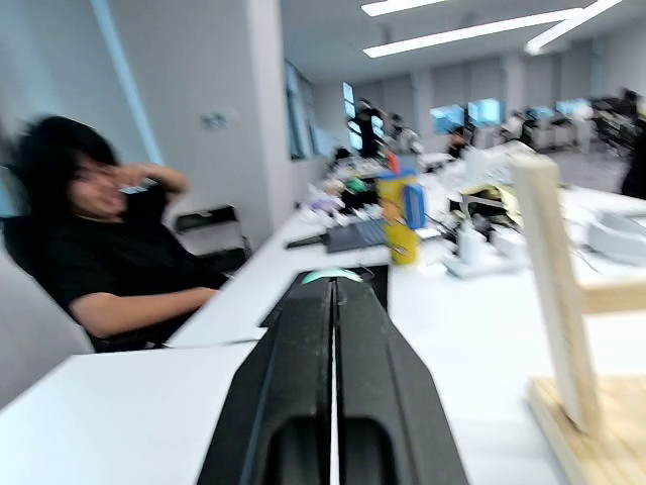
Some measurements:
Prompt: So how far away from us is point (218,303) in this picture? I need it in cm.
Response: 69.0

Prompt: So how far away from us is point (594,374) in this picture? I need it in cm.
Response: 22.5

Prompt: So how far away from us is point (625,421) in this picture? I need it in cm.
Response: 24.1

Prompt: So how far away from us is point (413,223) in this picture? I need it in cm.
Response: 65.3

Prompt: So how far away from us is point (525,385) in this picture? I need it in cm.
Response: 33.3

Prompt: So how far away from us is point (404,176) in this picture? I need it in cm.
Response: 64.7

